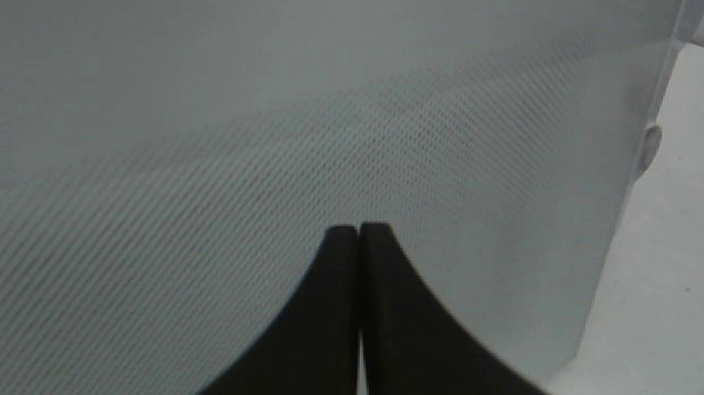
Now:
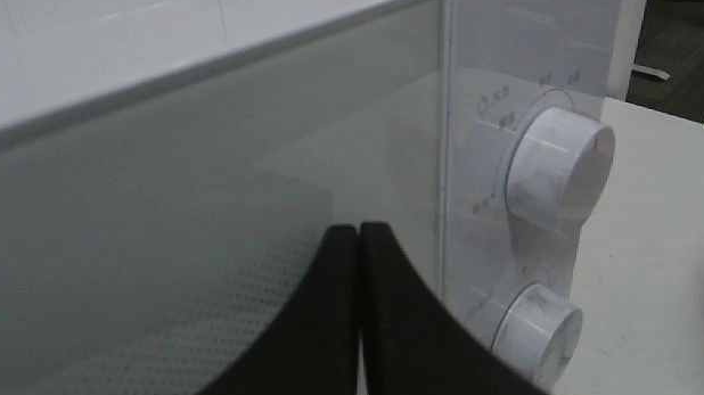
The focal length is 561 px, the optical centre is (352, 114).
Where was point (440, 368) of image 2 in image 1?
on the gripper
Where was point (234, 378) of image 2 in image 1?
on the gripper
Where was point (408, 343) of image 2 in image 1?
on the gripper
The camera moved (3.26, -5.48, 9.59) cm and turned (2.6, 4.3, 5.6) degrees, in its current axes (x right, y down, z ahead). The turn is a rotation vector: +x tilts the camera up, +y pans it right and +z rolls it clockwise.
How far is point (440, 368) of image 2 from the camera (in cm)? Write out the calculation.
Same point in image 1: it moves with the camera, so can't triangulate
Depth: about 6.9 cm
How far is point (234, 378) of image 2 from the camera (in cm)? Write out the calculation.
Same point in image 1: it moves with the camera, so can't triangulate
Depth: about 6.8 cm
